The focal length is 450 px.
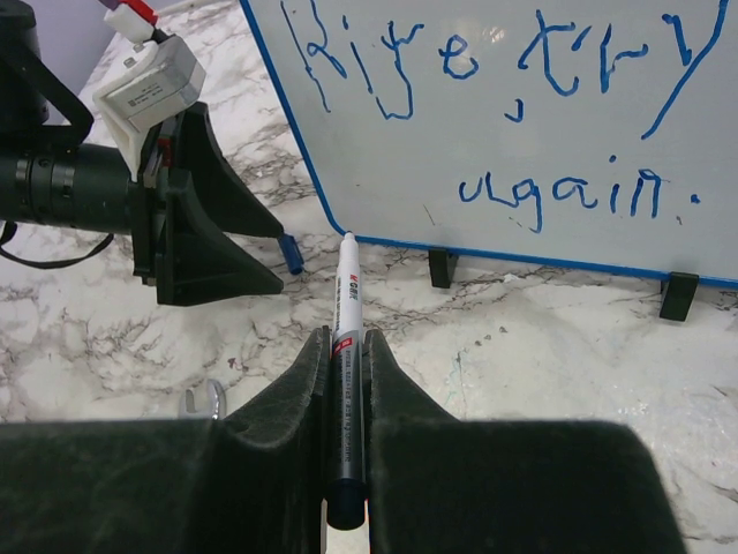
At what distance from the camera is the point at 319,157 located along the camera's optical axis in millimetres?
309

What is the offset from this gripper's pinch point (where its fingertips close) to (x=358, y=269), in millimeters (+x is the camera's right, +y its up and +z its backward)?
(0, 24, -30)

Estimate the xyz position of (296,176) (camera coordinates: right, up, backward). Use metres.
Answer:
(-0.074, 0.101, -0.440)

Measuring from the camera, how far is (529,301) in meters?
0.300

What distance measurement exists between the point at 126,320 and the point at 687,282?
1.562 feet

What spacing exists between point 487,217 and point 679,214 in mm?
100

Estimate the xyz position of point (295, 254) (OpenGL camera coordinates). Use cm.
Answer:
(-6.6, 2.2, -39.2)

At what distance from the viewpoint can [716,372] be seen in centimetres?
24.3

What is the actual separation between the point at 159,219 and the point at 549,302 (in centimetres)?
25.4

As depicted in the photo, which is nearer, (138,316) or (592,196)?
(592,196)

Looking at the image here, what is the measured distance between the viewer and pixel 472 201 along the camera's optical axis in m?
0.277

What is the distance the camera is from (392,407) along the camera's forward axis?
85mm

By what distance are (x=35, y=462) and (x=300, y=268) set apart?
35.6 centimetres

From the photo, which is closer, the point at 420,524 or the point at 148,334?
the point at 420,524

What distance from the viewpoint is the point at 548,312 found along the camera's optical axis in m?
0.292

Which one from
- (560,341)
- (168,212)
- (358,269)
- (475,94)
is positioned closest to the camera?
(358,269)

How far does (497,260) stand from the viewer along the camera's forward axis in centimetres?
32.0

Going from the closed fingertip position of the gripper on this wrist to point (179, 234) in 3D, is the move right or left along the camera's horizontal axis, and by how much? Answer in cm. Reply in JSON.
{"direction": "left", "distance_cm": 11.4}

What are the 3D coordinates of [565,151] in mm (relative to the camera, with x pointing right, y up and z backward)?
(97, 65, -226)

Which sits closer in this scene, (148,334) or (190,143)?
(190,143)

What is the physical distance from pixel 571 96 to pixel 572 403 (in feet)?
0.557

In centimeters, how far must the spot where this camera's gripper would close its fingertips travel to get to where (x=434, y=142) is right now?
15.3

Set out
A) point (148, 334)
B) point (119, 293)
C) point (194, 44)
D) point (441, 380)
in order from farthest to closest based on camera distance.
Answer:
1. point (194, 44)
2. point (119, 293)
3. point (148, 334)
4. point (441, 380)

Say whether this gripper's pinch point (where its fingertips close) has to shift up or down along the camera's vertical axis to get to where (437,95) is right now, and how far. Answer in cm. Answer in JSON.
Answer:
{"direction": "up", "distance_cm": 11.7}

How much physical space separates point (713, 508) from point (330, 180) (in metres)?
0.288

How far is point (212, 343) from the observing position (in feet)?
1.305

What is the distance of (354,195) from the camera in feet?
1.051
